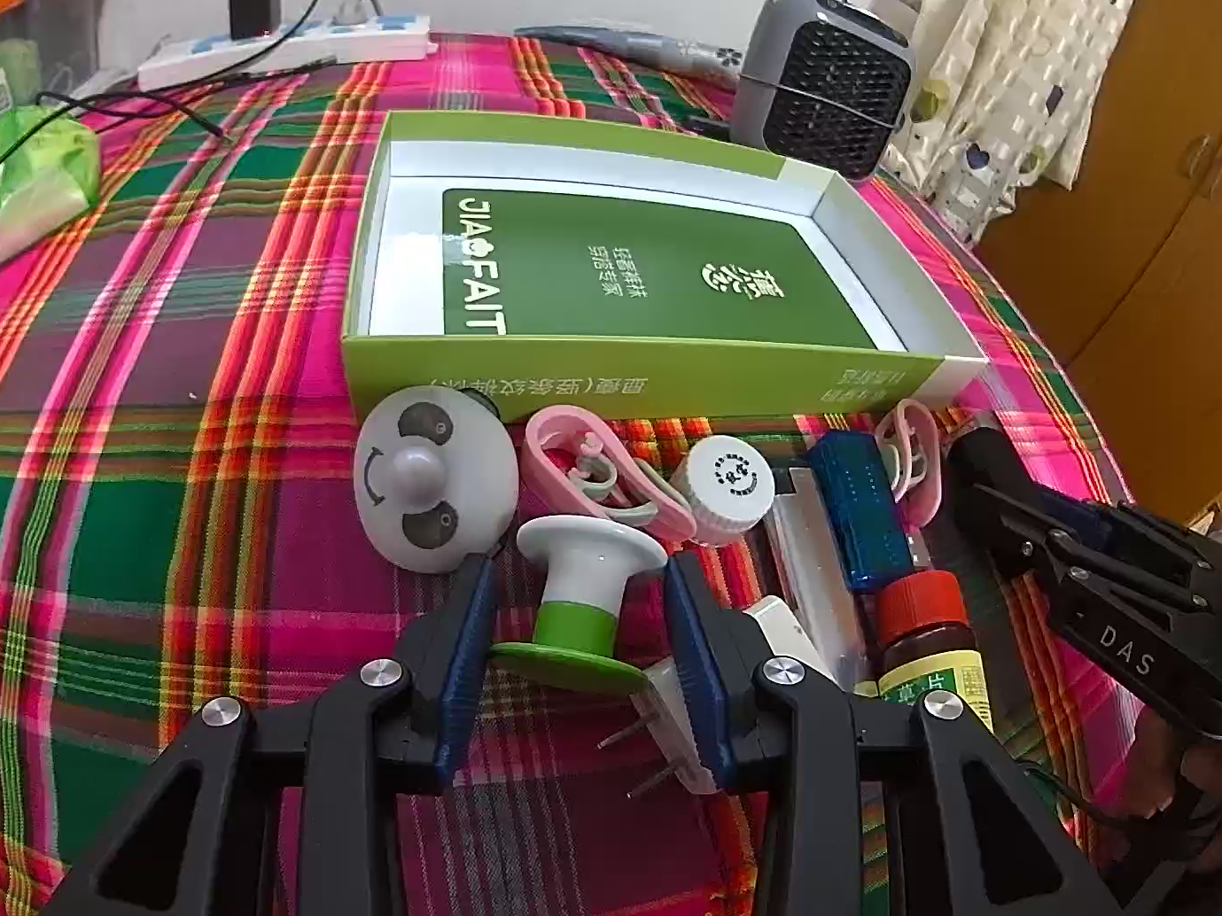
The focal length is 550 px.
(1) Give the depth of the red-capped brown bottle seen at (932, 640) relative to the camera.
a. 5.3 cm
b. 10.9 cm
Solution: b
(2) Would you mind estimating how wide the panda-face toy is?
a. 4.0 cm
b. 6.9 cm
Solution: a
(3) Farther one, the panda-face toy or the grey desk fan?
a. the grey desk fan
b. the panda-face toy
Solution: a
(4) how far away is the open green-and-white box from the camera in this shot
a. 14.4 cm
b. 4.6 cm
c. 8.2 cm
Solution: a
